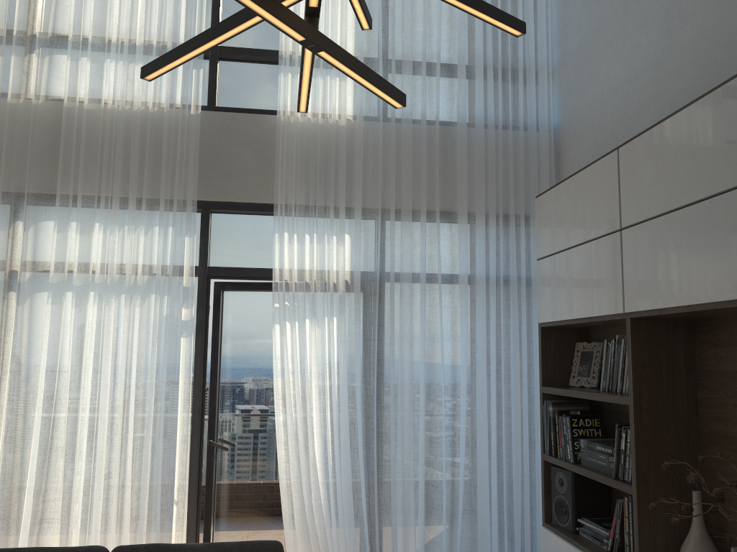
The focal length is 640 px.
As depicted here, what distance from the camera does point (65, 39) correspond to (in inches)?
165

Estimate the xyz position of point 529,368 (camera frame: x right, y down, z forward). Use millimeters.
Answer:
(1090, 627, 4325)

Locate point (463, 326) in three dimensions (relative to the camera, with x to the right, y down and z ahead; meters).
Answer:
(0.62, 0.33, 4.17)

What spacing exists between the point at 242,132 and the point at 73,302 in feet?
5.00

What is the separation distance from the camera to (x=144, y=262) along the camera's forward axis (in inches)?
155

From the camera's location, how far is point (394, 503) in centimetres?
395

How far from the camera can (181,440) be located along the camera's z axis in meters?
3.82

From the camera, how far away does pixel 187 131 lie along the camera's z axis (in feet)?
13.7

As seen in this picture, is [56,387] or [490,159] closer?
[56,387]

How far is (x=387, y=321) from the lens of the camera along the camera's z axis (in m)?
4.10

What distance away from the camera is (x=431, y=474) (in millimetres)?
4029

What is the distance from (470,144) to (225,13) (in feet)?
6.44

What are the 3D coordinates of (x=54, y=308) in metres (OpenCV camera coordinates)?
(-1.88, 0.20, 3.82)

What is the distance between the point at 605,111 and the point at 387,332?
6.21ft

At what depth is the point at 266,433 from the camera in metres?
4.32

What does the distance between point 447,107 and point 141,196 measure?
2162mm

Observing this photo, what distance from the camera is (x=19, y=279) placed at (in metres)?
3.81

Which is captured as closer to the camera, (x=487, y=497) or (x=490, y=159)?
(x=487, y=497)

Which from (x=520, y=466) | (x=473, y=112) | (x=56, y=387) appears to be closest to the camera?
(x=56, y=387)

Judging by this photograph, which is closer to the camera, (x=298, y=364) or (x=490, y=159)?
(x=298, y=364)

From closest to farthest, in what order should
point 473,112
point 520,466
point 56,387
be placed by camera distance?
point 56,387
point 520,466
point 473,112

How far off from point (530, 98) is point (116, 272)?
298 centimetres

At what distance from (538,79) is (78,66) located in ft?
10.1
